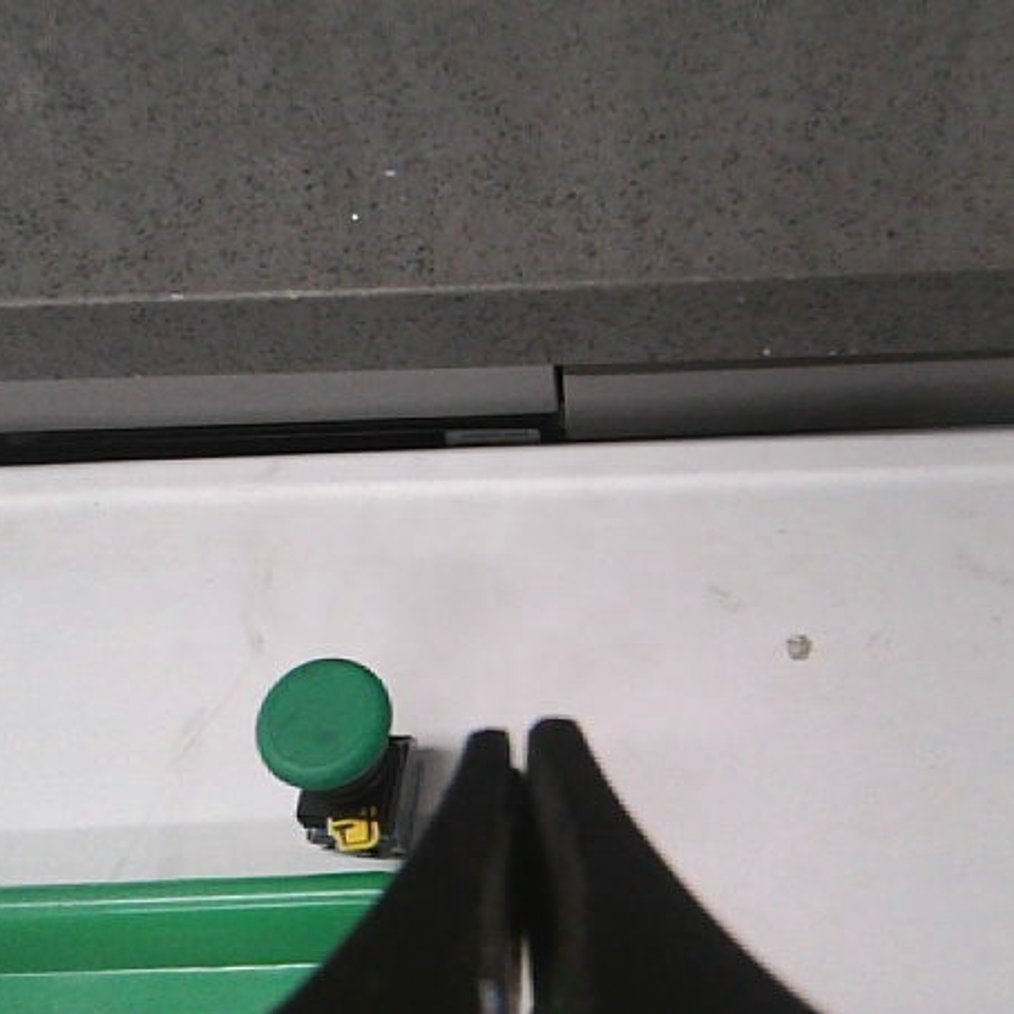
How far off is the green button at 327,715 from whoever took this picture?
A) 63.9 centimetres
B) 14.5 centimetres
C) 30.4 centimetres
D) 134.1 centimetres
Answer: C) 30.4 centimetres
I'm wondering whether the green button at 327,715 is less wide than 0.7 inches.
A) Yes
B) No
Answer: B) No
